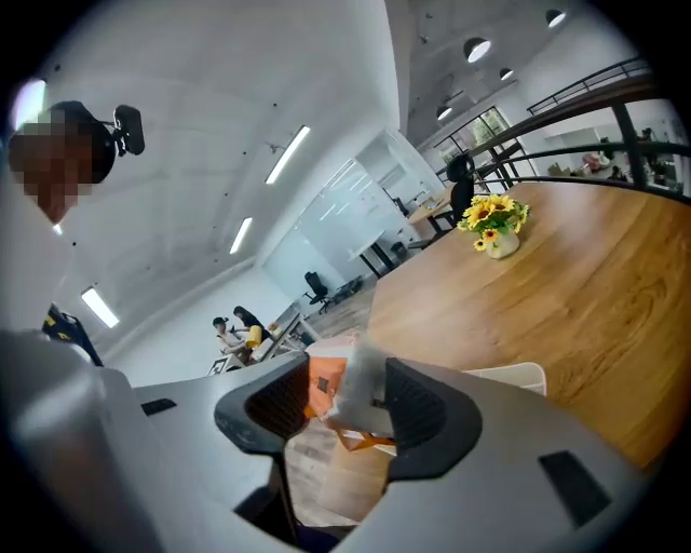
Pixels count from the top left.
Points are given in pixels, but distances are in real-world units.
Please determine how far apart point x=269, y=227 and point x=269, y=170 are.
around 1.59 m
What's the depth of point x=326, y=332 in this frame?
around 3.11 m
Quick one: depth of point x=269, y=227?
around 4.25 m
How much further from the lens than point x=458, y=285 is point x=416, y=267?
around 0.32 m
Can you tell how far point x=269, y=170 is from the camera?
around 3.10 m
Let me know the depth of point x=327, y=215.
around 3.69 m
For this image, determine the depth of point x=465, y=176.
around 0.81 m
